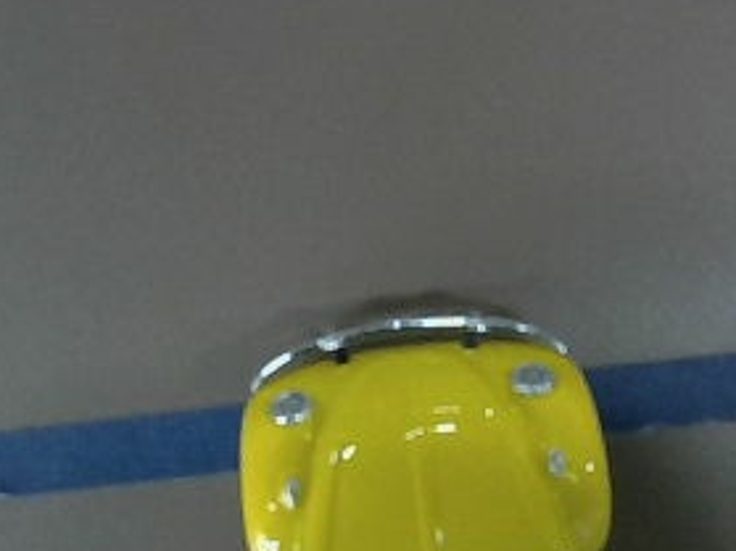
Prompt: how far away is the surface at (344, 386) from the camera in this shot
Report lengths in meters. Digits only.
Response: 0.16

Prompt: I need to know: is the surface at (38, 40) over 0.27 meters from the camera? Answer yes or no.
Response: No.

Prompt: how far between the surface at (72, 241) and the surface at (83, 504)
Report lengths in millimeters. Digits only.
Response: 39

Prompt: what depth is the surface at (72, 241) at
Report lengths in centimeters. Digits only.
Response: 17

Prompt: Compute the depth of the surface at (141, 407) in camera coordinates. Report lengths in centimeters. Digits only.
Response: 18

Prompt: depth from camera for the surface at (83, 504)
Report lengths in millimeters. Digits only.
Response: 178

